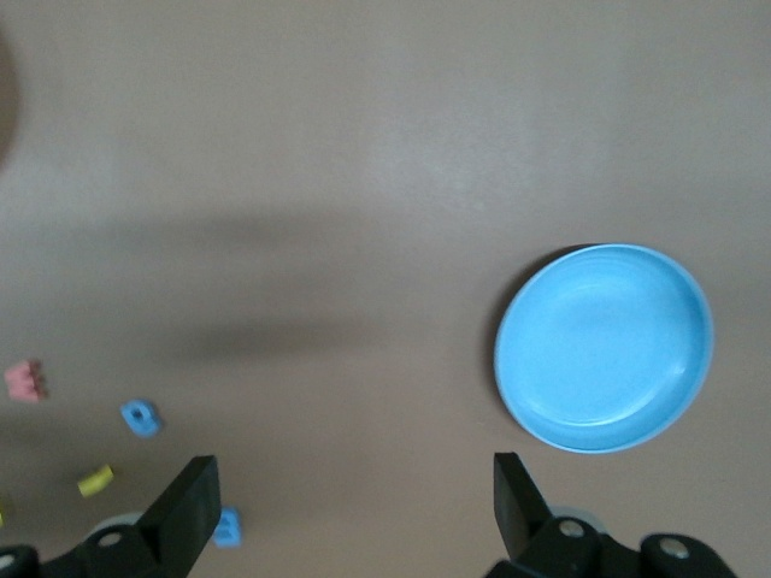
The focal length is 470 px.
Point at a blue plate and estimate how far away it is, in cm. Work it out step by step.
Location: (604, 343)
Endpoints: (495, 348), (712, 348)
Size in the image = 712 - 495 = 217 px
True size ≈ 19.7 cm
Distance from the camera = focal length × true size / size in the image = 470 × 19.7 / 217 = 42.7 cm
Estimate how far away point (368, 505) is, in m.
0.46
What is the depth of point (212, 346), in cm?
42.4
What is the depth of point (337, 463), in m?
0.45
